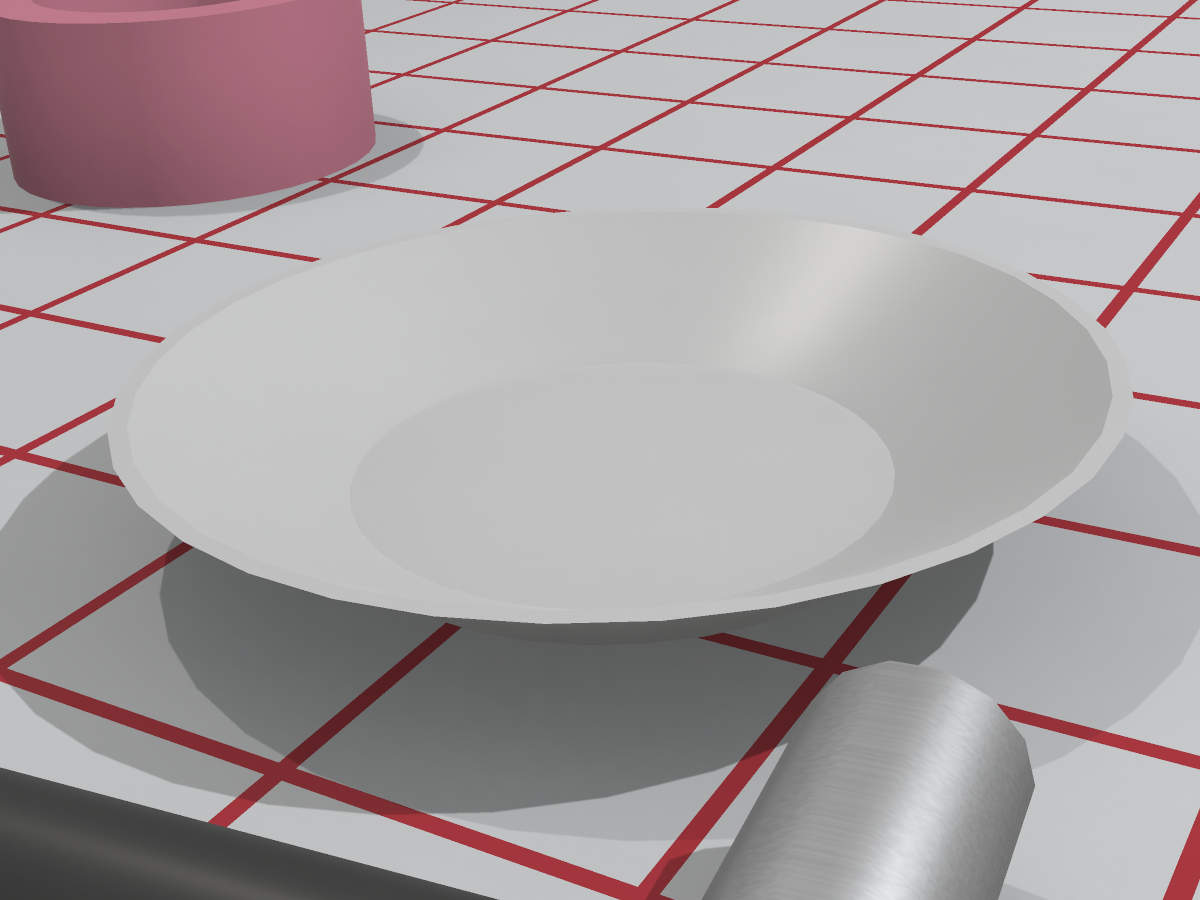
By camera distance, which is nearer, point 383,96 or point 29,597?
point 29,597

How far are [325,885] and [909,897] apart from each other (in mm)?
55

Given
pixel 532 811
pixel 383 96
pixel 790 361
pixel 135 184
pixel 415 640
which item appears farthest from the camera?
pixel 383 96

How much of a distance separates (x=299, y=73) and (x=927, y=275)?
0.204 m

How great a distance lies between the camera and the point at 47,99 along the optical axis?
43.8cm

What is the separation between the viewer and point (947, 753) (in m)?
0.175

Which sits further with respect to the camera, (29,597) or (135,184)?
(135,184)

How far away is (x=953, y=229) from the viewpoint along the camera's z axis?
15.67 inches

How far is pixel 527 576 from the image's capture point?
0.253m

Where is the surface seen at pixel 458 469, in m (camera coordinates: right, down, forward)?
(-0.024, 0.003, 0.287)

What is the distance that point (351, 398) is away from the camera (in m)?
0.305

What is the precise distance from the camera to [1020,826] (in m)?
0.181

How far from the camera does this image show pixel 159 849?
16.6 cm

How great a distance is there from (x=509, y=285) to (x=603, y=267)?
0.019 metres

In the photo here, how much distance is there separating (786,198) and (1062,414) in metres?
0.177

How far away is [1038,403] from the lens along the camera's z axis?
0.883 ft

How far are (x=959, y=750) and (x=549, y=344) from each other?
0.167 m

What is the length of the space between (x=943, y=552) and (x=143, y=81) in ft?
0.946

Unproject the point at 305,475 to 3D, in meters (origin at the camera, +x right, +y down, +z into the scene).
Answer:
(-0.049, 0.004, 0.280)

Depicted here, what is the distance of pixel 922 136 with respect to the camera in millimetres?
470

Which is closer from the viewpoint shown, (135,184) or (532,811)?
(532,811)

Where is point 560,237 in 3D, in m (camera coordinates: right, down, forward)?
(-0.008, -0.043, 0.342)

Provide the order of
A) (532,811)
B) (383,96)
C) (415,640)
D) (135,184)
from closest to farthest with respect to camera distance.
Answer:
(532,811) < (415,640) < (135,184) < (383,96)
